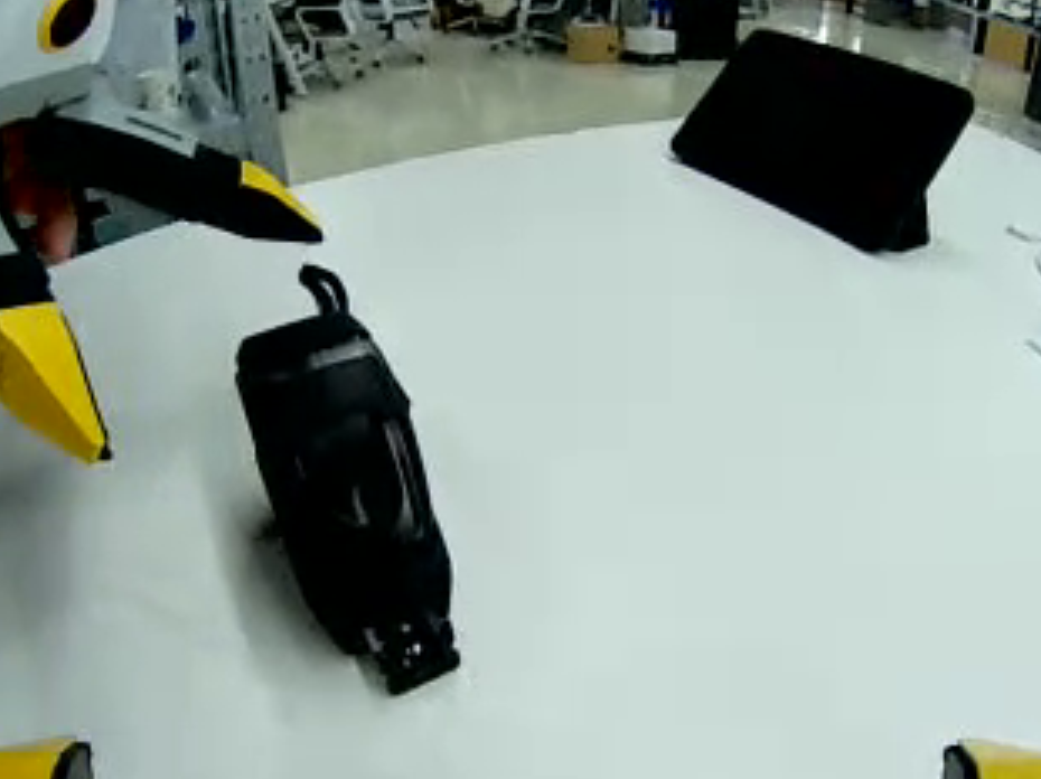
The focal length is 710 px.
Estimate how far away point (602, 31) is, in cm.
409.8
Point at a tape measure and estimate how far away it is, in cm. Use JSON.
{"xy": [347, 481], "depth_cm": 18.5}
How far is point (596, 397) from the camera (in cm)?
31.2
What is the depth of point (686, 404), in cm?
30.6
